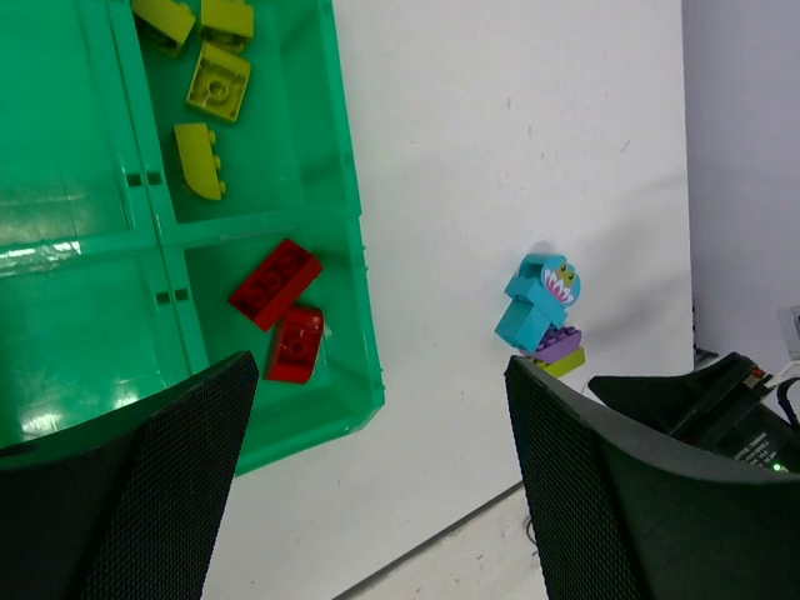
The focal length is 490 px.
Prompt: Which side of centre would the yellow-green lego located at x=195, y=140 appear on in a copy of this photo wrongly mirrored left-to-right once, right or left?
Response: right

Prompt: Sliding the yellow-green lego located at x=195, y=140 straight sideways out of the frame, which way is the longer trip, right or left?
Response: right

